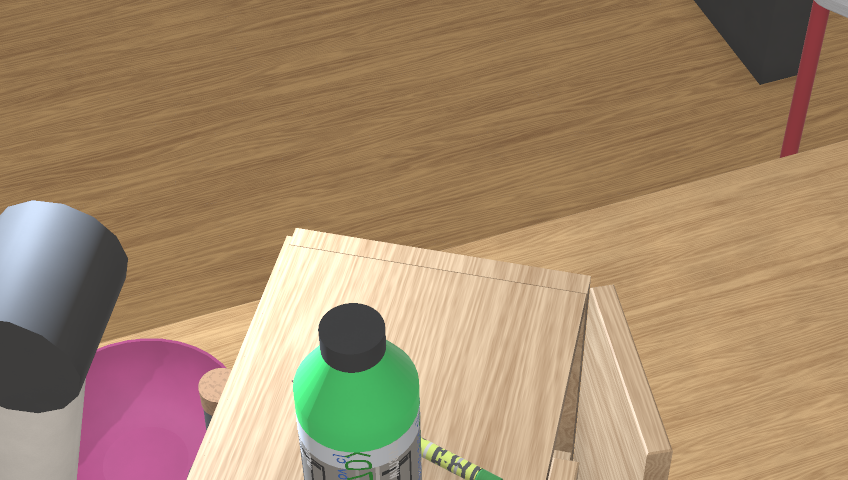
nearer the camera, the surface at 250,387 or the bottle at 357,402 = bottle at 357,402
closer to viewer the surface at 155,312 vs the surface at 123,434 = surface at 123,434
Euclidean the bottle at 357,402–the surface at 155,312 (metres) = 1.86
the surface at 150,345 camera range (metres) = 1.39
